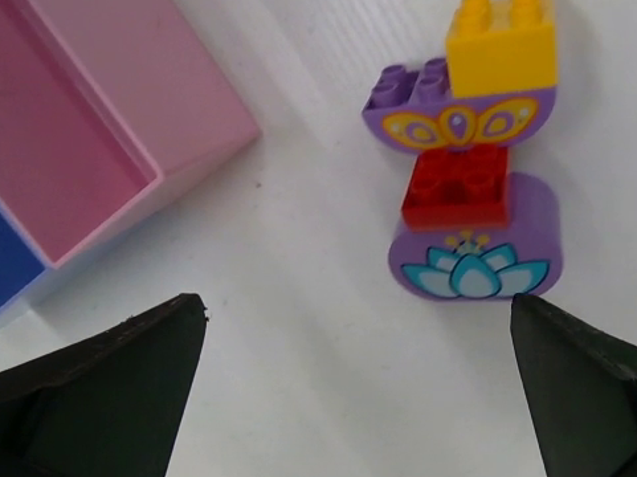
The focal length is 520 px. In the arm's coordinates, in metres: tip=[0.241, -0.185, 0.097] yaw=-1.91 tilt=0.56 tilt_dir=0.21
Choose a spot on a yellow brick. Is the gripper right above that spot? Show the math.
Yellow brick: pixel (499, 40)
Where the gripper would land: (396, 245)
Offset right in the image ≈ 0.032 m
Offset up in the image ≈ 0.071 m
Image right, in the arm's axes = (cos(yaw), sin(yaw)) = (cos(-1.91), sin(-1.91)) = (-0.333, -0.943)
Image up, in the arm's axes = (-sin(yaw), cos(yaw)) = (0.943, -0.333)
Move = offset right × image right + offset up × image up = 0.032 × (-0.333, -0.943) + 0.071 × (0.943, -0.333) = (0.056, -0.054) m
Target = tip + move = (0.241, -0.185) + (0.056, -0.054) = (0.297, -0.239) m
Length of the move = √(0.056² + (-0.054)²) = 0.078 m
Lined up (within 0.02 m)? 0.078 ≥ 0.02, so no
